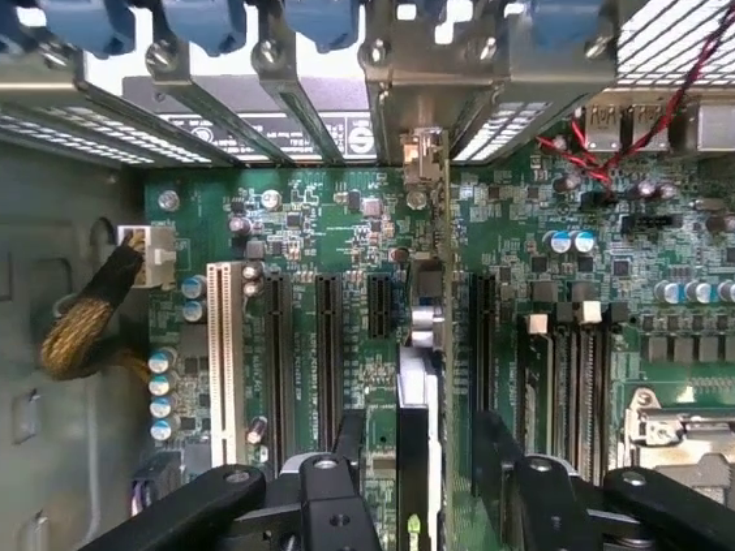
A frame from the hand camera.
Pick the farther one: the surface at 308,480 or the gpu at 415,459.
the gpu at 415,459
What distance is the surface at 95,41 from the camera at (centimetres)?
about 8.9 centimetres
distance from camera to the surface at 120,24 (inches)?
about 3.5 inches
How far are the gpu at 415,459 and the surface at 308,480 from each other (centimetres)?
about 4.4 centimetres
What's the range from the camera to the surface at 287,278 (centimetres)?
about 20.5 centimetres
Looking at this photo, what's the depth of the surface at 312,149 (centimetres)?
about 17.4 centimetres
